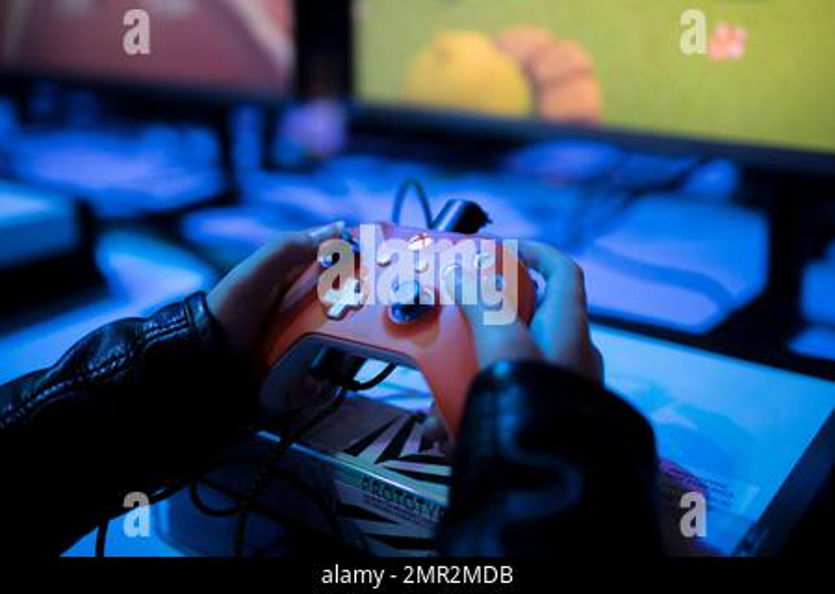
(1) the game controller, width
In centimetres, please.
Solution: 14.5 cm
